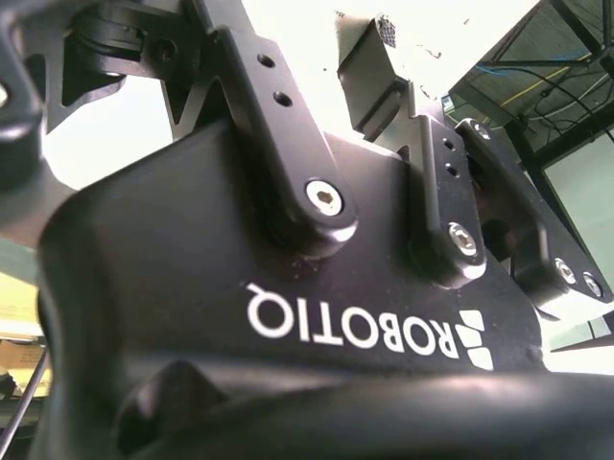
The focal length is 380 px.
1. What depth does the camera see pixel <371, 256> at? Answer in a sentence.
The distance between the lens and pixel <371, 256> is 86 millimeters.
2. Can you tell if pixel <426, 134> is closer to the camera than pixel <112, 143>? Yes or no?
yes
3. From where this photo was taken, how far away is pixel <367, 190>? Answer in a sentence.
The z-distance from the camera to pixel <367, 190> is 98 millimeters.
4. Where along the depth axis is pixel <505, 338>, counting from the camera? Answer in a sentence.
The distance between the lens and pixel <505, 338> is 92 millimeters.
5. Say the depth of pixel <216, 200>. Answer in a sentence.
Pixel <216, 200> has a depth from the camera of 75 millimeters.
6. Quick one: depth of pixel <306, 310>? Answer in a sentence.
The range from the camera to pixel <306, 310> is 70 millimeters.
